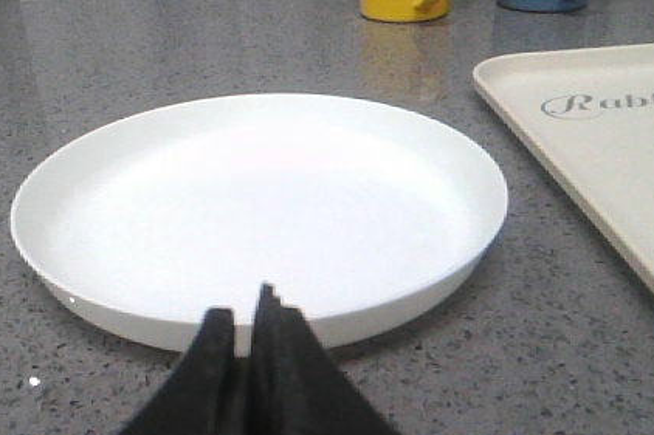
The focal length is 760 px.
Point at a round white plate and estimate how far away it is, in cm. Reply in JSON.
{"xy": [256, 215], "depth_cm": 30.6}
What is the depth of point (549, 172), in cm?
31.6
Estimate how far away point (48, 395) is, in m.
0.219
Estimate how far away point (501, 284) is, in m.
0.257
